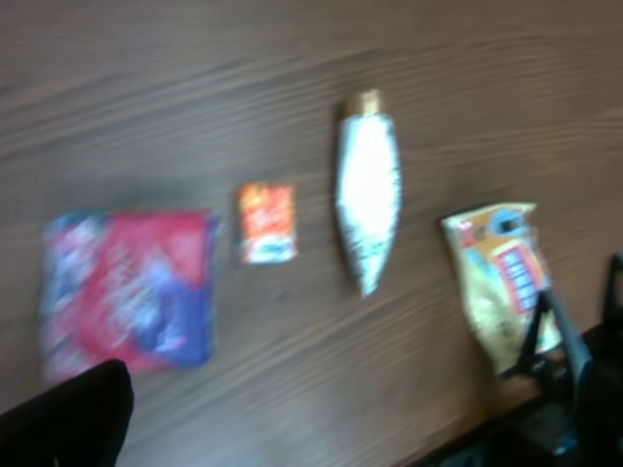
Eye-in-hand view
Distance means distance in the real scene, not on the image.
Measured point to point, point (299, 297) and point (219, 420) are 14.5 centimetres apart.
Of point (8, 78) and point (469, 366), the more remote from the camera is point (469, 366).
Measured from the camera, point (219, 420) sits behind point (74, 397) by 34.4 centimetres.
